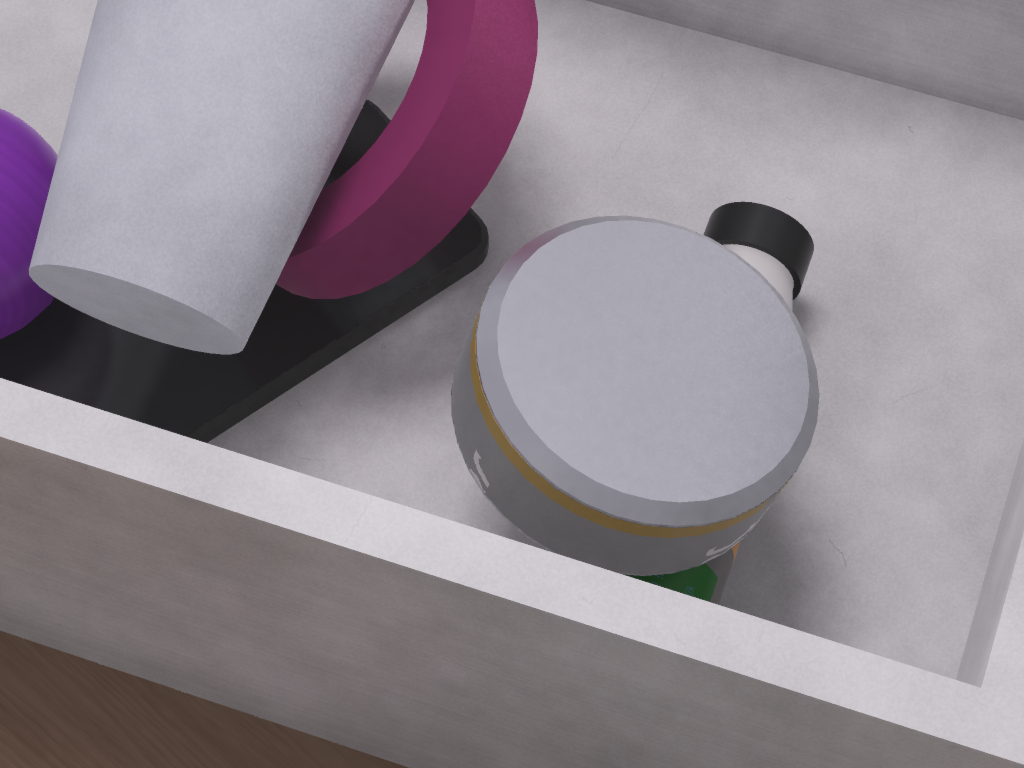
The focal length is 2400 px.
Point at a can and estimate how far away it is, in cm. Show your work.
Location: (633, 395)
Edge pixels: (472, 324), (796, 469)
Apparent size = √((796 - 472)² + (469 - 324)²) = 355 px
True size ≈ 8.3 cm
Depth = focal length × true size / apparent size = 2400 × 8.3 / 355 = 56.1 cm
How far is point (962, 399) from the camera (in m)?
0.658
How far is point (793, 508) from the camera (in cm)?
64.1
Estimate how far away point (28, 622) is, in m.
0.614
